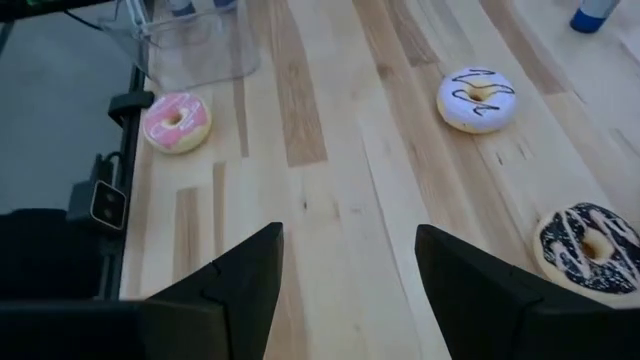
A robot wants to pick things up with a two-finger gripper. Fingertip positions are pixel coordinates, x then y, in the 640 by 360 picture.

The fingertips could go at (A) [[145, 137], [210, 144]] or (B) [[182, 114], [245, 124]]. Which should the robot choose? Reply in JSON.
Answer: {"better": "A", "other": "finger_hits_object"}

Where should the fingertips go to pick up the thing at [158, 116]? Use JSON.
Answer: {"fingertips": [[154, 153], [214, 110]]}

